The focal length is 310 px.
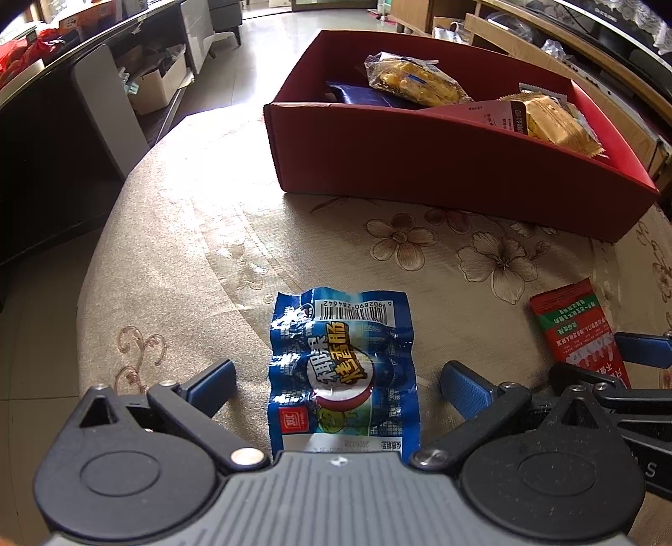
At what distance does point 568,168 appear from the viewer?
5.48 inches

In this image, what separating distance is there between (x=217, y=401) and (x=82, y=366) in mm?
116

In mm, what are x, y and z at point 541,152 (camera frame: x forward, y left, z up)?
(137, -114, 79)

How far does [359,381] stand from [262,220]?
0.392 ft

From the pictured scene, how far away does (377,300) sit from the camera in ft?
0.502

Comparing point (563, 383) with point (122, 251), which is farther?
point (122, 251)

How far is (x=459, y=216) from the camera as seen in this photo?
19.3 centimetres

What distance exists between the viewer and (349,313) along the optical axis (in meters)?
0.147

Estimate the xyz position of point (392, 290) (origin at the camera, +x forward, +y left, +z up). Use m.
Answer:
(0.168, -0.029, 0.001)

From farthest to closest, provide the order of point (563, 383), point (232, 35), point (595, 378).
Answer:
point (232, 35), point (563, 383), point (595, 378)

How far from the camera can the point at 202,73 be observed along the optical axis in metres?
0.955

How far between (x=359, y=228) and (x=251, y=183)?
8.7 cm

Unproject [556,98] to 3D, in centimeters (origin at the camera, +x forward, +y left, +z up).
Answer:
(19.2, -19.9, 17.7)

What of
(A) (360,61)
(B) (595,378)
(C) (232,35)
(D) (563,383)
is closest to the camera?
(B) (595,378)

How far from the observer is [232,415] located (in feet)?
0.449

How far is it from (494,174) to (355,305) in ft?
0.374

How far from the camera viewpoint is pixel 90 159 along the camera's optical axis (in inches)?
11.22

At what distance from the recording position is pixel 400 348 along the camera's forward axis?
0.141 m

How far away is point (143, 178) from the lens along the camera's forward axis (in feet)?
0.715

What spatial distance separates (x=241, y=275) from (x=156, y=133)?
0.558 metres

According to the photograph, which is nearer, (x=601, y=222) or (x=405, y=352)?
(x=405, y=352)

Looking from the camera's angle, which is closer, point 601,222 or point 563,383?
point 563,383

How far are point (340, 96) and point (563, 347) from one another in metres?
0.225
